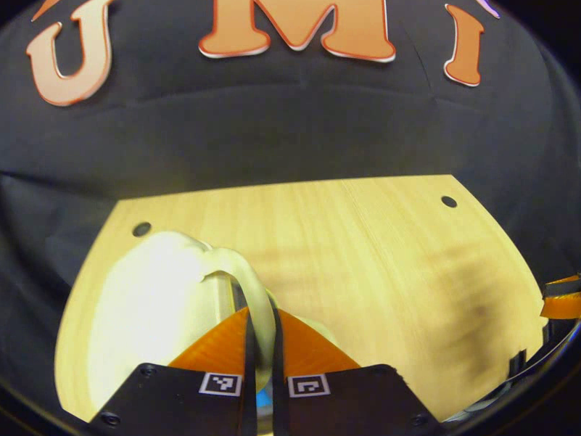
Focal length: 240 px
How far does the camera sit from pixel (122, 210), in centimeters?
Approx. 53.5 cm

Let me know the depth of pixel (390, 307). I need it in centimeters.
Approx. 31.0 cm

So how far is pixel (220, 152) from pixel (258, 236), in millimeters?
Approx. 235 mm

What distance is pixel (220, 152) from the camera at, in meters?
Approx. 0.493 m

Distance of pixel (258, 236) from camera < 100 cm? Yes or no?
Yes

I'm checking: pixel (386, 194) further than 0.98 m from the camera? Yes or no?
No

